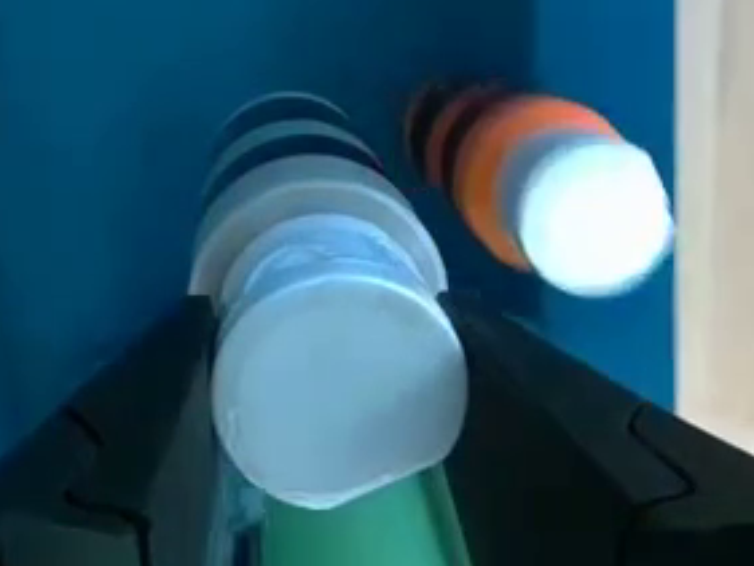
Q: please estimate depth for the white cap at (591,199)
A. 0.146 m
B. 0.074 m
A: A.
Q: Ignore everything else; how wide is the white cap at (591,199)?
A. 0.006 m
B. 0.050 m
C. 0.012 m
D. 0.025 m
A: D.
